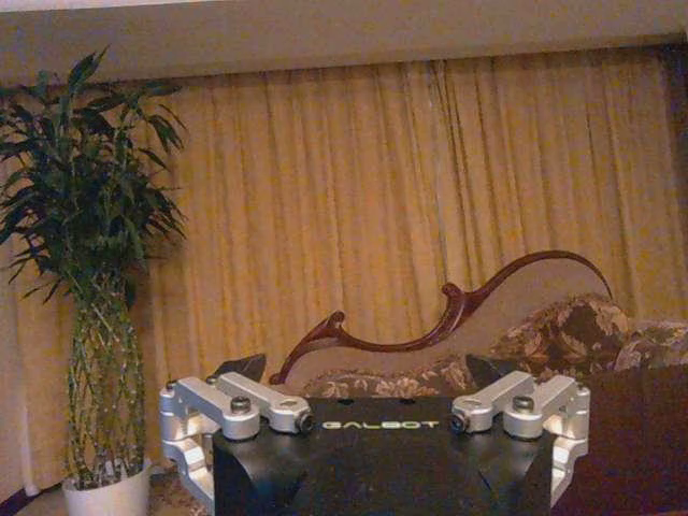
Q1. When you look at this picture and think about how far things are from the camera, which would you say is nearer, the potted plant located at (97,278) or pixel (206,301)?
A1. It looks like the potted plant located at (97,278) is nearer.

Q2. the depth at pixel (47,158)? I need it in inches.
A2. 66.9 inches, roughly.

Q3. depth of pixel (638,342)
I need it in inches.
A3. Looks like 62.7 inches.

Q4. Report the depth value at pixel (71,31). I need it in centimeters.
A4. About 187.9 centimeters.

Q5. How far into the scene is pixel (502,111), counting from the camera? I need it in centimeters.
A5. Pixel (502,111) sits about 265.7 centimeters away.

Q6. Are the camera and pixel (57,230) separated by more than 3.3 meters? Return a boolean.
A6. false

